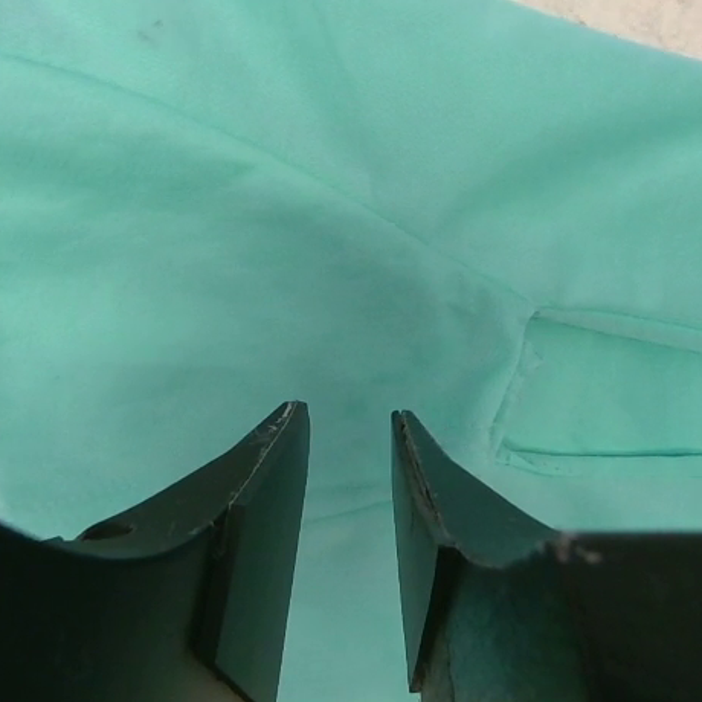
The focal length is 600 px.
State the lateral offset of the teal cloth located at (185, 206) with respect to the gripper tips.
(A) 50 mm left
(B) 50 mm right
A
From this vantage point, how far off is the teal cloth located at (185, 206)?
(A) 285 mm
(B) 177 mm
B
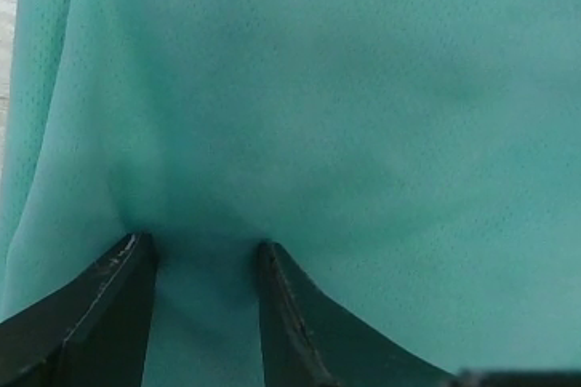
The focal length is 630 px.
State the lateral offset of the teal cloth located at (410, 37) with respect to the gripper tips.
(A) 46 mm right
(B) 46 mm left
A
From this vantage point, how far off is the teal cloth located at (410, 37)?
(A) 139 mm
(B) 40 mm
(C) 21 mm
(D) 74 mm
A
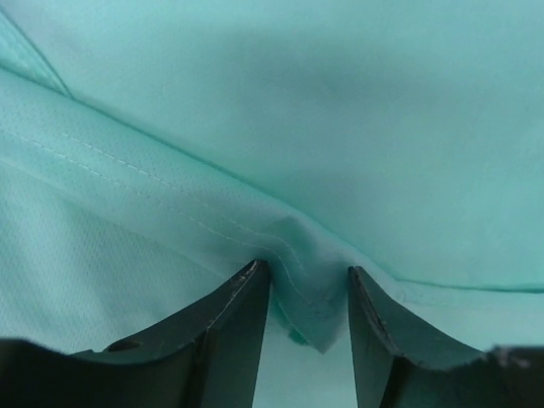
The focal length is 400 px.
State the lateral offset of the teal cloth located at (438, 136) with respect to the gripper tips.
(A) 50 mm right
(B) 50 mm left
A
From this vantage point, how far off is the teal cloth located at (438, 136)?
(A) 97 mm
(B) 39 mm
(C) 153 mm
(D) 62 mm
C
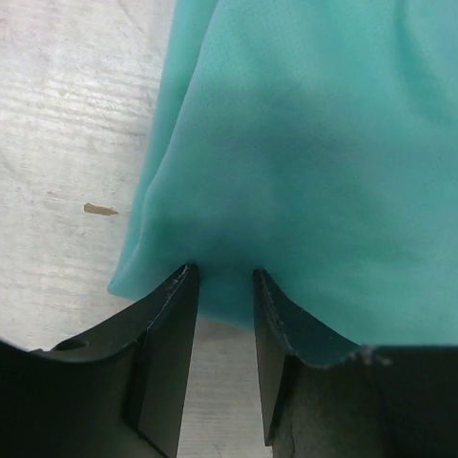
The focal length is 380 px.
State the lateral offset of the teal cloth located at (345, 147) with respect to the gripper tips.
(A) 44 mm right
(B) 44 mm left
A
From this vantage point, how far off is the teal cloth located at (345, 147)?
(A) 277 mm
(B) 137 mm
B
